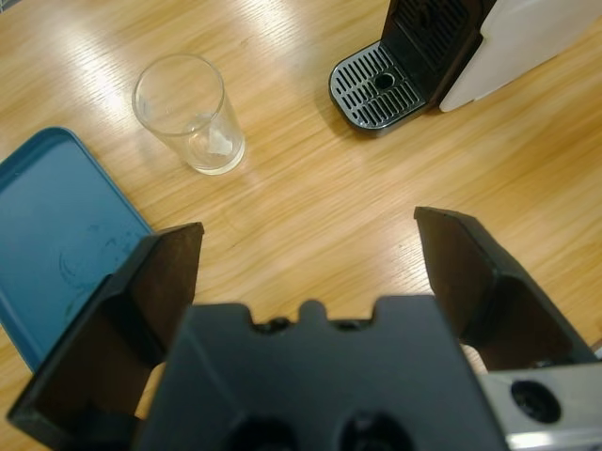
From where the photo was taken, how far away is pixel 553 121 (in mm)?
287

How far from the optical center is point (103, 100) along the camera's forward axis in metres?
0.301

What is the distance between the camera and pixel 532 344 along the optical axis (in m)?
0.067

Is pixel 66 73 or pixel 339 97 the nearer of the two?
pixel 339 97

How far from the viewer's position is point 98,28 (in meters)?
0.313

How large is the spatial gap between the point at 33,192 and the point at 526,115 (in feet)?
1.717

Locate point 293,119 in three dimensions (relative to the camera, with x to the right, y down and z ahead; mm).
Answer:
(-14, -130, 294)

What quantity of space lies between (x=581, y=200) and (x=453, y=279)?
0.297 m

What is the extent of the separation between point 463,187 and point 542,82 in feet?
0.503

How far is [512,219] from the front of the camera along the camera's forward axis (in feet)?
0.897

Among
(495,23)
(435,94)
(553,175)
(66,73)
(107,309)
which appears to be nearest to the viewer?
(107,309)

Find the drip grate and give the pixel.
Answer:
(374, 89)

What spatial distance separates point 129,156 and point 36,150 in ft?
0.342

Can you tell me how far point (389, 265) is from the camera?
0.270 meters

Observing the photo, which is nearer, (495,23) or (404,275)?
(495,23)

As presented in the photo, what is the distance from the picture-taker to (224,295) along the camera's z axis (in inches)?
10.64

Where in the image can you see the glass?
(192, 115)

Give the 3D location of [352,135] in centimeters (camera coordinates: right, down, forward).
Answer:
(4.7, -11.2, 29.0)

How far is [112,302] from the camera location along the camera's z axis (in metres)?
0.070
